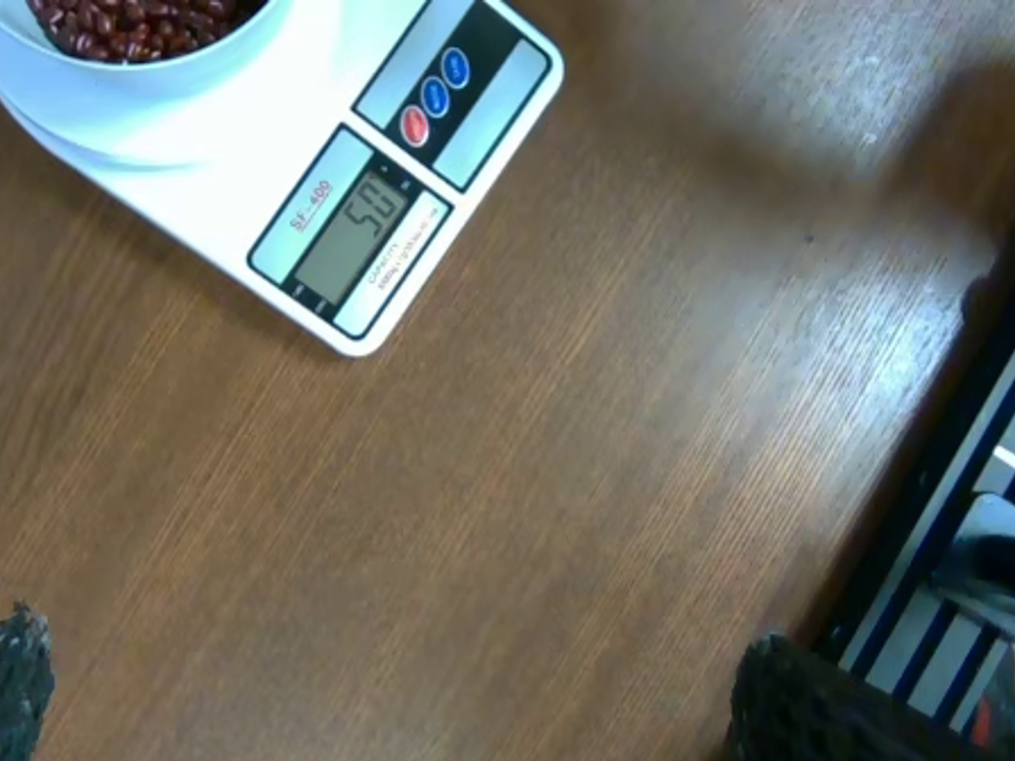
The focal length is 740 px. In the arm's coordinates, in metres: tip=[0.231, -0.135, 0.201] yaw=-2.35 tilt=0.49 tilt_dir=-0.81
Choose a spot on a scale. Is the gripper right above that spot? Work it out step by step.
Scale: at (316, 168)
Where the gripper would land: (391, 508)
Gap right in the image ~ -0.032 m
Gap up in the image ~ 0.134 m
Image right, in the arm's axes = (cos(yaw), sin(yaw)) = (cos(-2.35), sin(-2.35)) = (-0.703, -0.711)
Image up, in the arm's axes = (-sin(yaw), cos(yaw)) = (0.711, -0.703)
Move = gap right * image right + gap up * image up = -0.032 * (-0.703, -0.711) + 0.134 * (0.711, -0.703) = (0.118, -0.071) m
Target = tip + move = (0.231, -0.135) + (0.118, -0.071) = (0.349, -0.206) m
Distance to move = sqrt(0.118**2 + (-0.071)**2) = 0.138 m
Lined up (within 0.02 m)? 0.138 >= 0.02, so no
